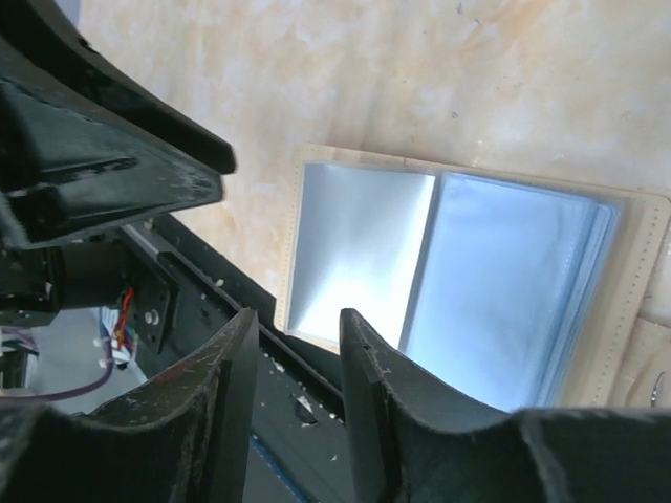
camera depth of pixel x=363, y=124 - 239mm
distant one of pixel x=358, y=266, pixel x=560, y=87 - pixel x=358, y=266
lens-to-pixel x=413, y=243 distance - 216mm
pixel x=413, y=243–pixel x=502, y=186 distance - 49mm
